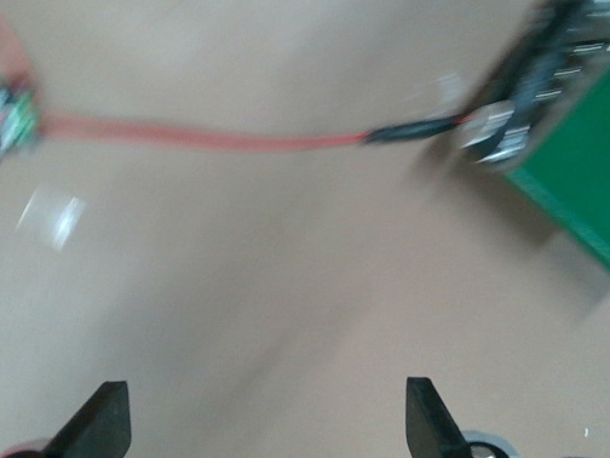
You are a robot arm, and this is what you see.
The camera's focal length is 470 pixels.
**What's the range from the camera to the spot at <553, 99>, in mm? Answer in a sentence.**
From where the picture was taken, the spot at <553, 99> is about 237 mm away.

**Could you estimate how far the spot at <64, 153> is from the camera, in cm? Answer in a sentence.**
Relative to the camera, the spot at <64, 153> sits at a depth of 27.6 cm.

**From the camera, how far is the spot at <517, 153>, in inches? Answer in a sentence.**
The camera is separated from the spot at <517, 153> by 9.4 in.

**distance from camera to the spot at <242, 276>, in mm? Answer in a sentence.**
The spot at <242, 276> is at a depth of 312 mm.

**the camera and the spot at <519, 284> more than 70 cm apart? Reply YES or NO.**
NO

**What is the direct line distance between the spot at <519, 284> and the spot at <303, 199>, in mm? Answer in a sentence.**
The estimated distance from the spot at <303, 199> to the spot at <519, 284> is 171 mm.

